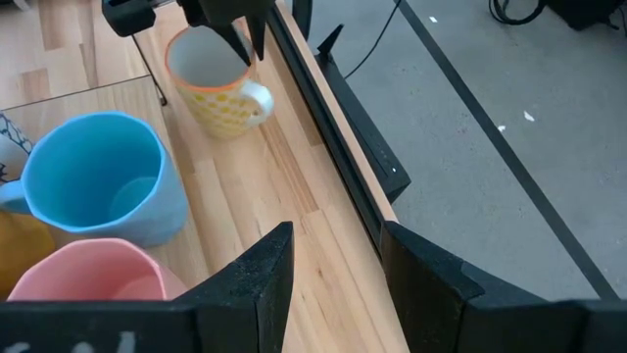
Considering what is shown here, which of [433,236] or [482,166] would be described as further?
[482,166]

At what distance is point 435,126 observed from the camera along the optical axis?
4.873ft

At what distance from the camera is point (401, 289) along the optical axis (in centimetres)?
8.9

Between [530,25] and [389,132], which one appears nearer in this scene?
[389,132]

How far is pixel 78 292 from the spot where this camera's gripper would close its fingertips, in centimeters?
21.4

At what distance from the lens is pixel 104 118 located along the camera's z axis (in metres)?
0.234

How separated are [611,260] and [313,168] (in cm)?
156.0

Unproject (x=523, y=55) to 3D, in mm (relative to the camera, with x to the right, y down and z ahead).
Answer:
(1182, -676, 1750)

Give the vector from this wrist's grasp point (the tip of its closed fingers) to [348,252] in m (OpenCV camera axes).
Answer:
(0.030, 0.062, 0.235)

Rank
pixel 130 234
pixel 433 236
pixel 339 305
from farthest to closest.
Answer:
pixel 433 236, pixel 339 305, pixel 130 234

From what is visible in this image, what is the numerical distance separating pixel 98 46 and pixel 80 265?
1.149 feet

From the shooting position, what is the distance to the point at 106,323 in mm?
35

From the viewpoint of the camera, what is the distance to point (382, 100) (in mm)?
1517

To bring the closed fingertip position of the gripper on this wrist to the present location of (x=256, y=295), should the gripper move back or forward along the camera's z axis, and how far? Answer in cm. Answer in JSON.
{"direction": "back", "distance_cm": 4.9}

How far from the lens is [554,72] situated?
171.8 cm

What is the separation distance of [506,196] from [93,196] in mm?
1502

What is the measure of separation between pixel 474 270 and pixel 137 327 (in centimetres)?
6.6

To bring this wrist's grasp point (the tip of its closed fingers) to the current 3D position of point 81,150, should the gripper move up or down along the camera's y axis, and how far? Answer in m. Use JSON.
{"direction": "up", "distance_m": 0.039}

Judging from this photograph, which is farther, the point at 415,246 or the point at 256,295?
the point at 415,246

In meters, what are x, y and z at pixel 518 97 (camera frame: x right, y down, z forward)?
(1.064, -0.408, 1.615)

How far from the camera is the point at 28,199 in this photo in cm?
19.7

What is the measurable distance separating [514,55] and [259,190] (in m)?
1.944

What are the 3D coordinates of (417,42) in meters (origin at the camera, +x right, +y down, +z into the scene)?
(0.580, -0.727, 1.714)

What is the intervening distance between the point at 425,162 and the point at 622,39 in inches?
63.15

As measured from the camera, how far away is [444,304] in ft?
0.220

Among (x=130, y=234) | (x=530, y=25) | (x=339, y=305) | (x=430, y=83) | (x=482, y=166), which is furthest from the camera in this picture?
(x=530, y=25)

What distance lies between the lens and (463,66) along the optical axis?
1670 millimetres
